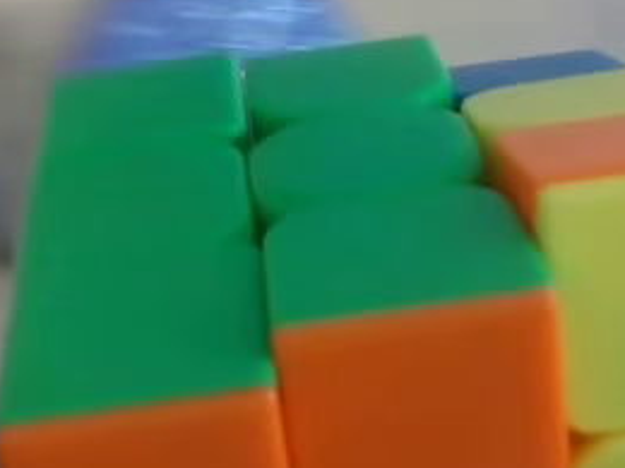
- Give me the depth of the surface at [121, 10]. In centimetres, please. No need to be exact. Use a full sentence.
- The range from the camera to the surface at [121, 10] is 27 centimetres.
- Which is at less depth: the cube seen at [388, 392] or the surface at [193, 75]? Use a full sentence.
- Comparing the cube seen at [388, 392] and the surface at [193, 75], the smaller distance from the camera belongs to the cube seen at [388, 392].
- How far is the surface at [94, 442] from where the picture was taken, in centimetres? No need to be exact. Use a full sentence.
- The surface at [94, 442] has a depth from the camera of 10 centimetres.
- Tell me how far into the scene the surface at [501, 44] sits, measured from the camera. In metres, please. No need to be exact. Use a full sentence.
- The estimated depth of the surface at [501, 44] from the camera is 0.45 metres.
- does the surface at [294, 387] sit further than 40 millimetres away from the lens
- Yes.
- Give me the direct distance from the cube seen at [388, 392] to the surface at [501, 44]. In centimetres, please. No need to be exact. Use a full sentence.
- A straight line from the cube seen at [388, 392] to the surface at [501, 44] would be 36 centimetres long.
